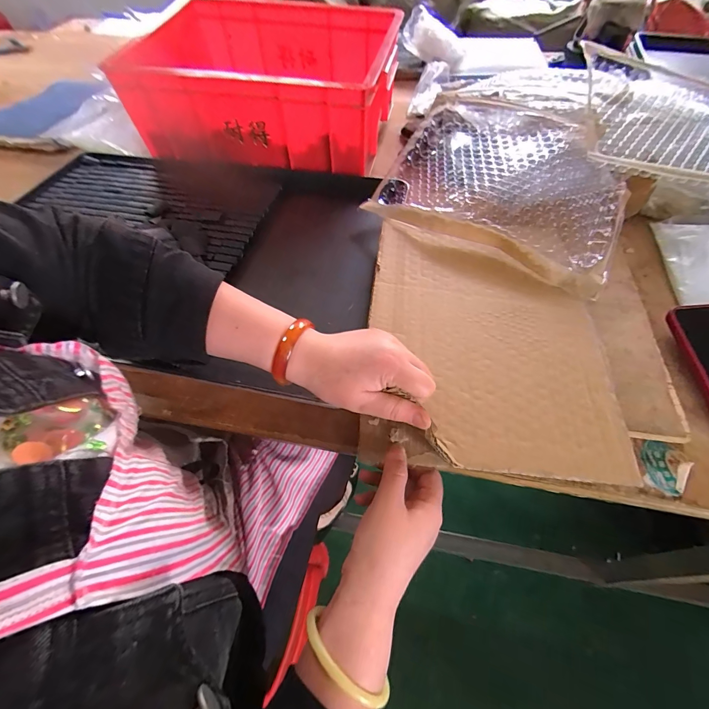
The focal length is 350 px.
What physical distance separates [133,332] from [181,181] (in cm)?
41.3

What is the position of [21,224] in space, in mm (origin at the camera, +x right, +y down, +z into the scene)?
(-239, -94, 256)

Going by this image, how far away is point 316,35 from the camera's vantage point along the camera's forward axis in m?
0.656

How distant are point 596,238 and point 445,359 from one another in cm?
25.4

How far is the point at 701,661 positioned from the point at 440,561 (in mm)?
518

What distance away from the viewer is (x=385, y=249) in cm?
45.0

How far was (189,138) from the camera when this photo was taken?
0.595 meters

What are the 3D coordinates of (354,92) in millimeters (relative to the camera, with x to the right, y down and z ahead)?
(0, -353, 472)

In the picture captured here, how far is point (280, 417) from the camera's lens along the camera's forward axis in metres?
0.374

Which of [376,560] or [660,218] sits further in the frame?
[660,218]

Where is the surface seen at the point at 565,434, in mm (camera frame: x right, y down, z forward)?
(185, 70, 306)

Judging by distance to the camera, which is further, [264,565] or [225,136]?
[225,136]

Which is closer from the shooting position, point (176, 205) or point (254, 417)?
point (254, 417)

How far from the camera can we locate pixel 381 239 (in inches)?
18.39

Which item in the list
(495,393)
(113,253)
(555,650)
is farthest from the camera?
(555,650)

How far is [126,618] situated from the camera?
15.1 cm

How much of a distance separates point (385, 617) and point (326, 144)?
0.599m

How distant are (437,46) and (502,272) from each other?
0.749 meters

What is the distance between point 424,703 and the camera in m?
0.718

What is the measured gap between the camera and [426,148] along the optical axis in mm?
550

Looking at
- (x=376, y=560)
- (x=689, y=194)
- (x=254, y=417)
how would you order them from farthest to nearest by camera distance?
(x=689, y=194) → (x=254, y=417) → (x=376, y=560)

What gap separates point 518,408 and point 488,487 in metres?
0.806

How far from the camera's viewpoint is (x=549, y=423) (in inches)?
12.31
